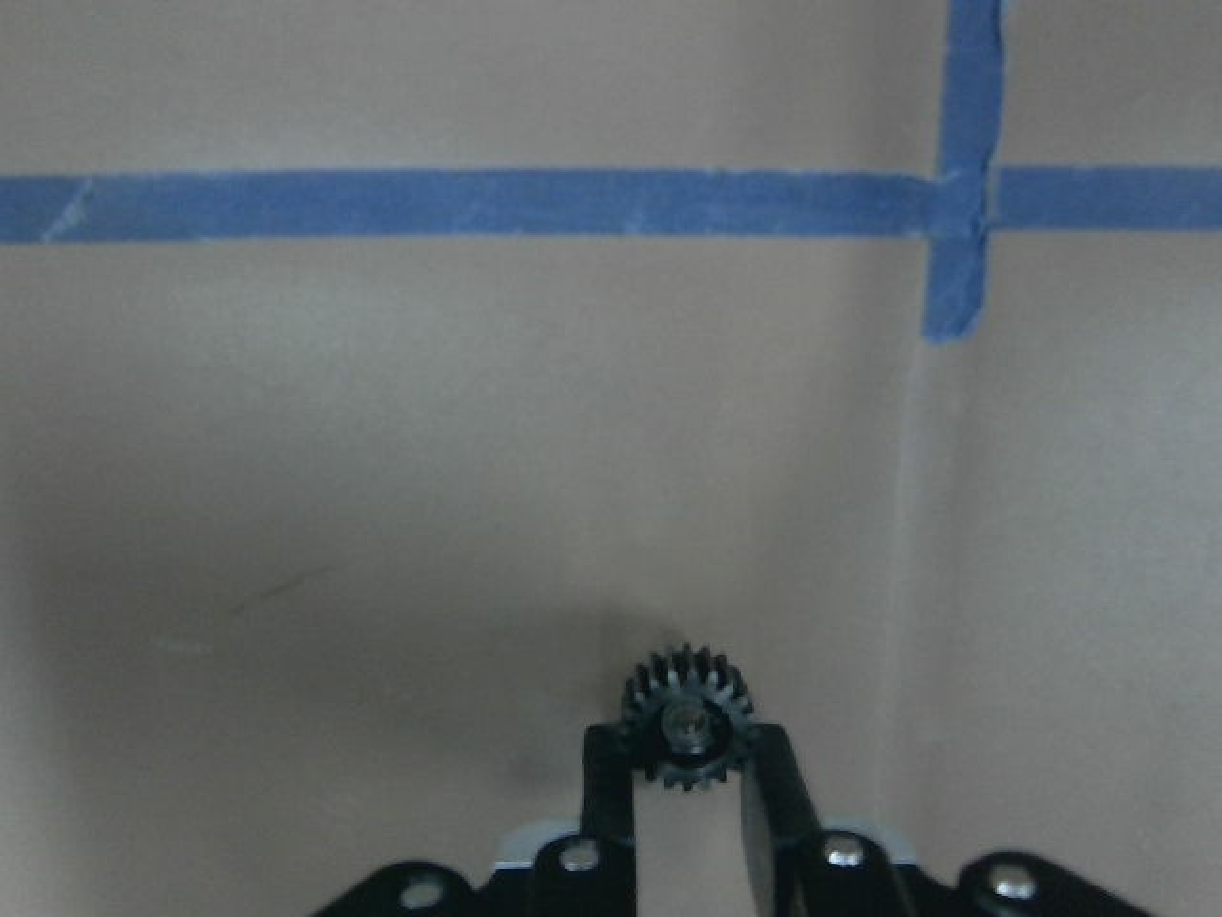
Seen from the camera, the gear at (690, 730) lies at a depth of 0.15 m.
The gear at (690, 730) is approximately 0.02 m in width.
